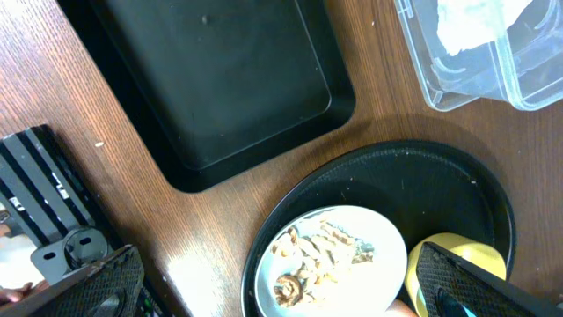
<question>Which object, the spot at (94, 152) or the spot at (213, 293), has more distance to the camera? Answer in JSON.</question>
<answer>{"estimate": "spot at (213, 293)"}</answer>
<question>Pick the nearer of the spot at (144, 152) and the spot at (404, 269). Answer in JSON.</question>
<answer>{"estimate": "spot at (144, 152)"}</answer>
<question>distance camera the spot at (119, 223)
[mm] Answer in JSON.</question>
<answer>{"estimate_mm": 297}</answer>
